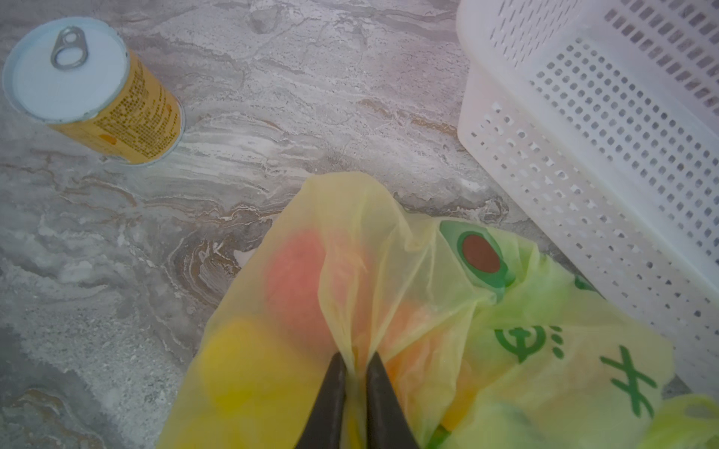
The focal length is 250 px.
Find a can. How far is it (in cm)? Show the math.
Pixel: (78, 81)
Edges: (72, 139), (123, 41)
Size in pixels = √((123 - 72)² + (139 - 41)²) = 110 px
True size ≈ 7.0 cm
Depth = focal length × true size / size in pixels = 250 × 7.0 / 110 = 15.9 cm
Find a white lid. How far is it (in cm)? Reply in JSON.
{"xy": [58, 95], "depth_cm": 16.0}
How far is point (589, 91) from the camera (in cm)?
24.1
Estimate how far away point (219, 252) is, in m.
0.20
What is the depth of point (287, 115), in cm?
23.1
